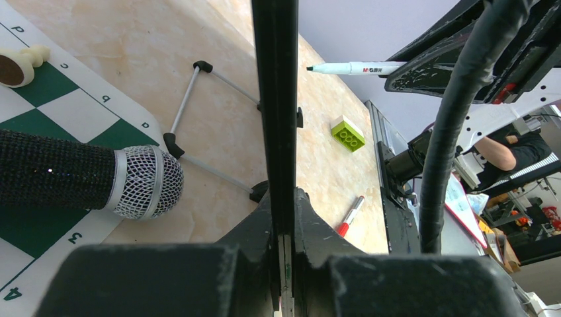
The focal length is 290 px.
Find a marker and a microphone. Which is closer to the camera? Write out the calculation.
Marker: pixel (376, 69), depth: about 22.2 cm
Microphone: pixel (59, 173), depth: about 14.9 cm
Depths: 14.9 < 22.2
Answer: microphone
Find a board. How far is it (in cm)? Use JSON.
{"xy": [69, 107], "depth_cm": 21.2}
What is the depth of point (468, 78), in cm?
7.7
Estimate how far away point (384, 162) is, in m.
0.65
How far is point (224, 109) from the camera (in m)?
0.35
